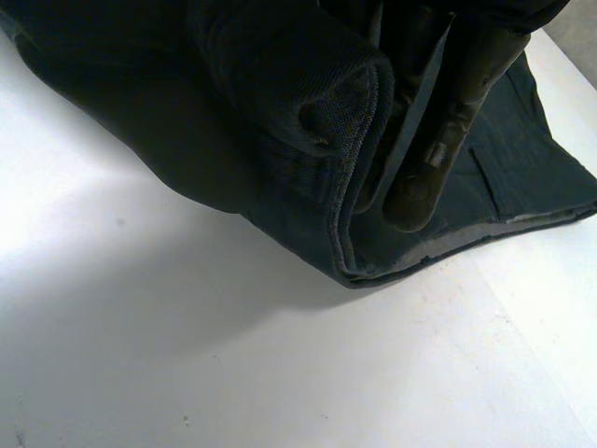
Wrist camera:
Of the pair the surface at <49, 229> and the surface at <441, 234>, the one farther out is the surface at <441, 234>.
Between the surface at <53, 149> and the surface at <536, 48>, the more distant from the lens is the surface at <536, 48>.
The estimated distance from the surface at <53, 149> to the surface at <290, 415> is 14.3 cm.
